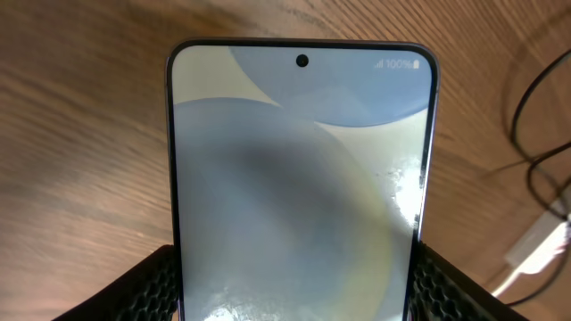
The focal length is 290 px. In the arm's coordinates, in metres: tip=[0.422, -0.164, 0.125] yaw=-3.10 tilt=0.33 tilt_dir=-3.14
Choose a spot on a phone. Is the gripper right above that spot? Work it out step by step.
Phone: at (300, 117)
Going straight down, the gripper lands at: (283, 263)
Gap right in the image ≈ 0.008 m
Gap up in the image ≈ 0.048 m
Image right, in the arm's axes = (cos(yaw), sin(yaw)) = (cos(-3.10), sin(-3.10)) = (-0.999, -0.042)
Image up, in the arm's axes = (-sin(yaw), cos(yaw)) = (0.042, -0.999)
Move = gap right * image right + gap up * image up = 0.008 * (-0.999, -0.042) + 0.048 * (0.042, -0.999) = (-0.006, -0.048) m
Goal = tip + move = (0.422, -0.164) + (-0.006, -0.048) = (0.416, -0.212) m
Distance to move = sqrt((-0.006)^2 + (-0.048)^2) = 0.048 m
Lined up (within 0.02 m)? 0.048 >= 0.02, so no
